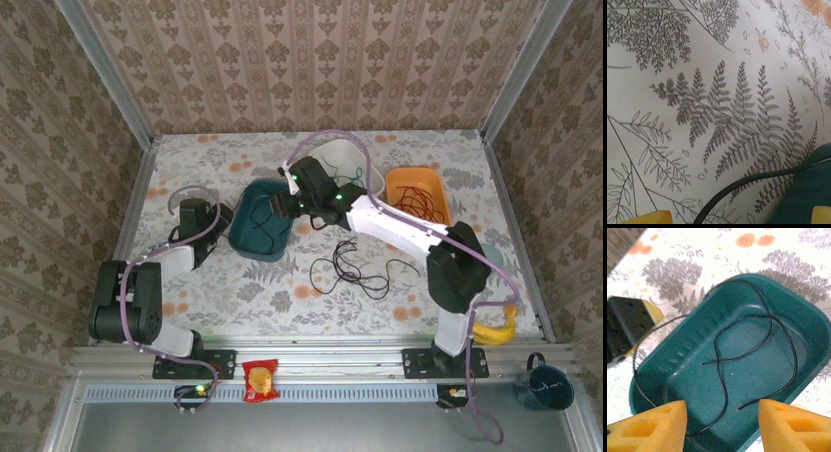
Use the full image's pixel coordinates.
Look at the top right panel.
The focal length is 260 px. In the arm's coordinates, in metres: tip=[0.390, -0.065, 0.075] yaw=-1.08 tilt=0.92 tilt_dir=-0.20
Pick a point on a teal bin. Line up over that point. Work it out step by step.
Teal bin: at (821, 186)
Where the gripper would land: (673, 210)
Gap right in the image ≈ 0.075 m
Gap up in the image ≈ 0.011 m
Image right, in the arm's axes = (cos(yaw), sin(yaw)) = (cos(-1.08), sin(-1.08)) = (0.471, -0.882)
Image up, in the arm's axes = (-sin(yaw), cos(yaw)) = (0.882, 0.471)
Move = gap right · image right + gap up · image up = 0.075 · (0.471, -0.882) + 0.011 · (0.882, 0.471) = (0.045, -0.061) m
New position = tip + move = (0.390, -0.065) + (0.045, -0.061) = (0.435, -0.126) m
Length of the move = √(0.045² + (-0.061)²) = 0.076 m
Lined up before the move (within 0.02 m)? 0.076 ≥ 0.02, so no
